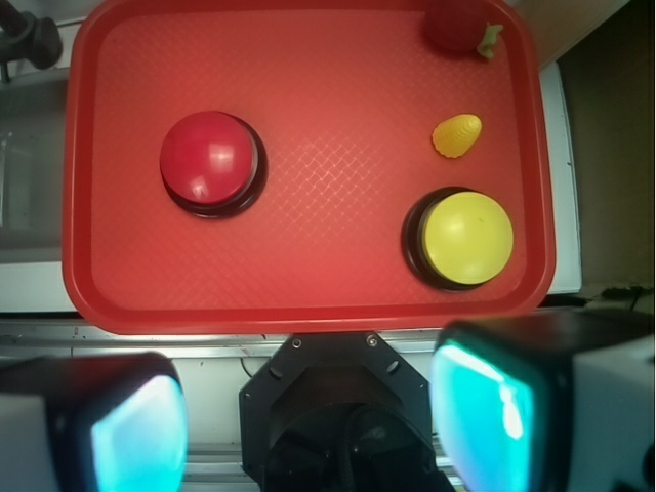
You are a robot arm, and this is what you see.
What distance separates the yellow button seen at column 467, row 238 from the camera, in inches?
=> Around 9.7 inches.
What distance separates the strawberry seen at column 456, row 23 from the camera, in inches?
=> Around 10.4 inches.
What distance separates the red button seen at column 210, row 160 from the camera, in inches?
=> Around 9.1 inches.
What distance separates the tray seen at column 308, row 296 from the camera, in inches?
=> Around 11.0 inches.
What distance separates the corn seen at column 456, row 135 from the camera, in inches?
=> Around 10.1 inches.
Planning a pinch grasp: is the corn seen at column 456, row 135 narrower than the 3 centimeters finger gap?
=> No
